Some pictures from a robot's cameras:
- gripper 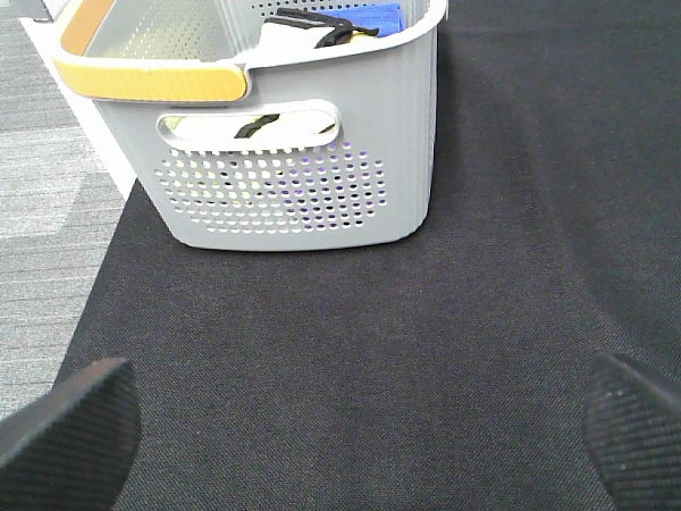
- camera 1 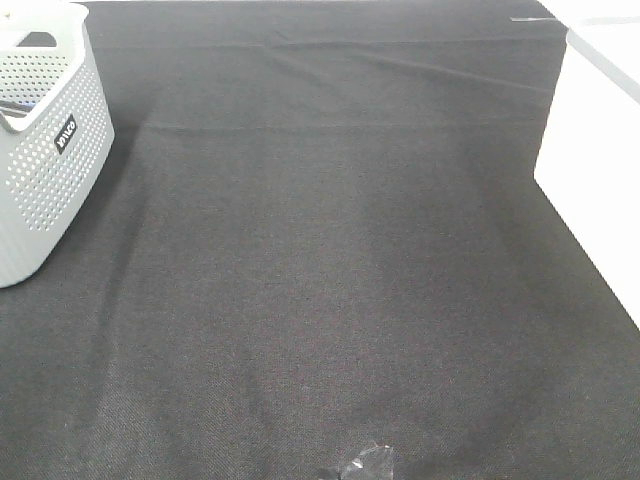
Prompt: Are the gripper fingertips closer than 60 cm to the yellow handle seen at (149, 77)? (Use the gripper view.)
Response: Yes.

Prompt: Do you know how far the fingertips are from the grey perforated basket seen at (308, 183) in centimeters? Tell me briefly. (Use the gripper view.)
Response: Approximately 29.5 cm.

